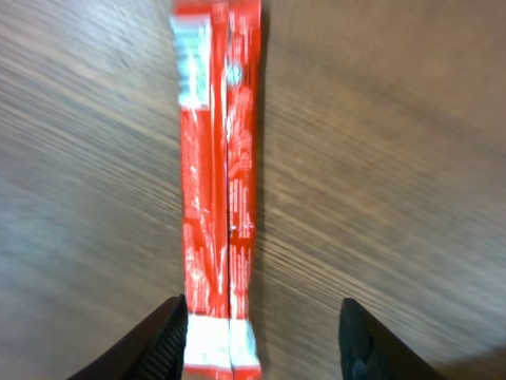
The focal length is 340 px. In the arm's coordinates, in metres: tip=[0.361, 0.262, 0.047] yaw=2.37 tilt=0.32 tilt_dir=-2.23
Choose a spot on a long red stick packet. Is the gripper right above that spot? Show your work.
Long red stick packet: at (215, 24)
Where the gripper would land: (267, 255)
Error right in the picture: about -0.019 m
Error up in the picture: about 0.093 m
Picture right, in the arm's axes = (cos(yaw), sin(yaw)) = (cos(2.37), sin(2.37)) = (-0.717, 0.697)
Picture up, in the arm's axes = (-sin(yaw), cos(yaw)) = (-0.697, -0.717)
Move = error right * picture right + error up * picture up = -0.019 * (-0.717, 0.697) + 0.093 * (-0.697, -0.717) = (-0.051, -0.080) m
Target = tip + move = (0.361, 0.262) + (-0.051, -0.080) = (0.310, 0.182) m
Distance to move = sqrt((-0.051)^2 + (-0.080)^2) = 0.095 m
Lined up (within 0.02 m)? 0.095 >= 0.02, so no
